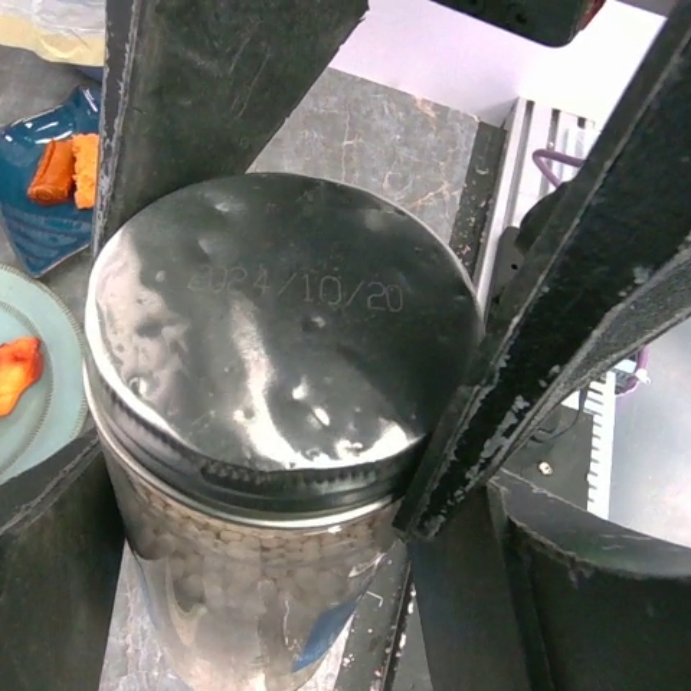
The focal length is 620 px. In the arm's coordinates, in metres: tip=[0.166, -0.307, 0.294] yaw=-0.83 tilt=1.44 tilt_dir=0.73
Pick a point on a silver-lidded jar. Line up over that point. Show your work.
Silver-lidded jar: at (284, 320)
Where the gripper would land: (265, 427)
Error right in the image ≈ -0.003 m
Error up in the image ≈ -0.017 m (measured parallel to the ground, though from here the point appears above the landing spot)
Image right, in the arm's axes = (cos(yaw), sin(yaw)) = (cos(-0.83), sin(-0.83)) = (0.675, -0.738)
Image up, in the arm's axes = (-sin(yaw), cos(yaw)) = (0.738, 0.675)
Move = error right × image right + error up × image up = -0.003 × (0.675, -0.738) + (-0.017) × (0.738, 0.675) = (-0.015, -0.009) m
New position = tip + move = (0.166, -0.307) + (-0.015, -0.009) = (0.151, -0.316) m
Distance to move = √((-0.015)² + (-0.009)²) = 0.017 m
Lined up to begin with (within 0.02 m)? 0.017 < 0.02, so yes
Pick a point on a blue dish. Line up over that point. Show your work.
Blue dish: at (46, 229)
Where the gripper would land: (265, 427)
Error right in the image ≈ -0.159 m
Error up in the image ≈ 0.286 m
Image right, in the arm's axes = (cos(yaw), sin(yaw)) = (cos(-0.83), sin(-0.83)) = (0.675, -0.738)
Image up, in the arm's axes = (-sin(yaw), cos(yaw)) = (0.738, 0.675)
Move = error right × image right + error up × image up = -0.159 × (0.675, -0.738) + 0.286 × (0.738, 0.675) = (0.104, 0.310) m
New position = tip + move = (0.166, -0.307) + (0.104, 0.310) = (0.270, 0.003) m
Distance to move = √(0.104² + 0.310²) = 0.327 m
Lined up to begin with (within 0.02 m)? 0.327 ≥ 0.02, so no
